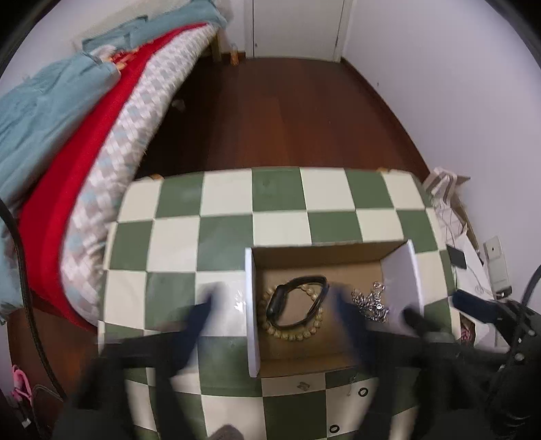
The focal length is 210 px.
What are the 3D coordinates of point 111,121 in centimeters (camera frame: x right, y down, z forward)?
(-40.1, -25.4, 37.4)

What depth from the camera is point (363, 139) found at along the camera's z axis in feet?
3.438

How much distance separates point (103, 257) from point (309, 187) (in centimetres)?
37.6

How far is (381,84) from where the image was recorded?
3.740 feet

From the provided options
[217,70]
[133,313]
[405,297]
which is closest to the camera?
[405,297]

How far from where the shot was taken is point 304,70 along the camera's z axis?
1.460 m

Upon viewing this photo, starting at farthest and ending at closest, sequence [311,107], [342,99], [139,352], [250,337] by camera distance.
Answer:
[342,99], [311,107], [250,337], [139,352]

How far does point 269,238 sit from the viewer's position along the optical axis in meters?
0.277

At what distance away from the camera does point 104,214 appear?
306 mm

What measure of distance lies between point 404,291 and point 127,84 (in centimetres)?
84.3

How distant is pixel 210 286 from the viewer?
0.246 metres

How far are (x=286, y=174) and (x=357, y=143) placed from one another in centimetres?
89.7

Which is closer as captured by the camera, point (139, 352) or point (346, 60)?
point (139, 352)

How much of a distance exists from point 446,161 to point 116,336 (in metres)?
1.272

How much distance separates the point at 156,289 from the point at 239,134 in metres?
0.942

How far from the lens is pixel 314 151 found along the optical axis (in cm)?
97.3

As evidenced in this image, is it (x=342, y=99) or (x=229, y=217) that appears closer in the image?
(x=229, y=217)

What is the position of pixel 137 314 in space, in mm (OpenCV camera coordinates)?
(-180, 125, 221)

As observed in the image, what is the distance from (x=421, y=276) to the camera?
0.253m

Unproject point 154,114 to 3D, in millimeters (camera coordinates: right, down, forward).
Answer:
(-325, -299, 468)

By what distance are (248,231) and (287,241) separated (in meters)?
0.053

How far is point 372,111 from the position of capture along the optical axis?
1.209m

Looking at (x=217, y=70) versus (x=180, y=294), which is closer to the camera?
(x=180, y=294)
